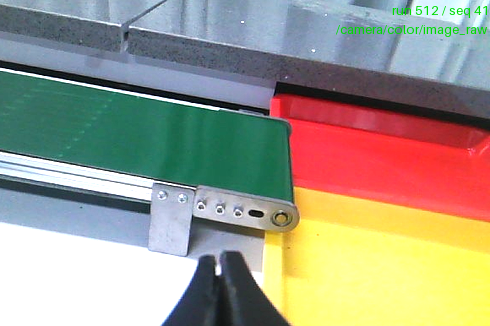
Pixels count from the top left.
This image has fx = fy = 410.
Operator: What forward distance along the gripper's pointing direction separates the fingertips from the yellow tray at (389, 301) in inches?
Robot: 7.2
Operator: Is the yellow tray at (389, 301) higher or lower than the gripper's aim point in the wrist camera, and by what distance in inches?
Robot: 5.7 down
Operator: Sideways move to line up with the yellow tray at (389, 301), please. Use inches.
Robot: 5.3 to the right
